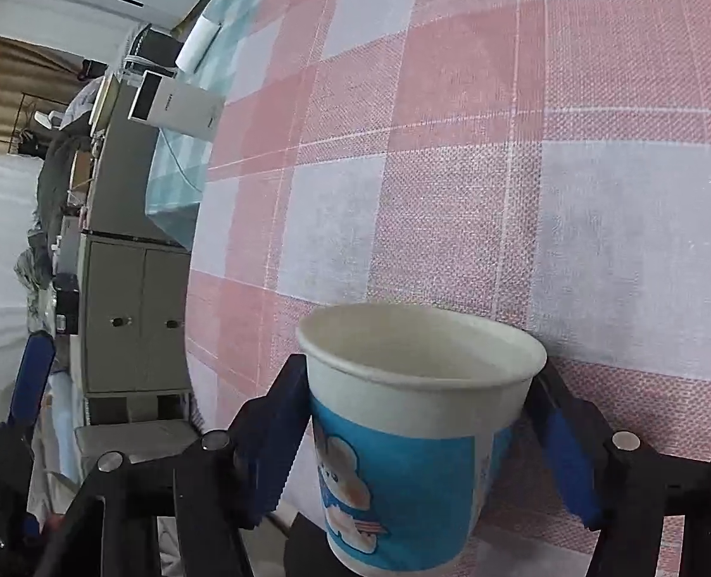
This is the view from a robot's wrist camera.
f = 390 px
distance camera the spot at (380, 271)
0.174 metres.

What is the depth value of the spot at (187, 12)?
2.117 metres.

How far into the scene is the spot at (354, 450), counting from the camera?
0.091 metres.

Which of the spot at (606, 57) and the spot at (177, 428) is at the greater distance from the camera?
The spot at (177, 428).

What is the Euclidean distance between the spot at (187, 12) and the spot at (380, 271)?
3.054 metres.

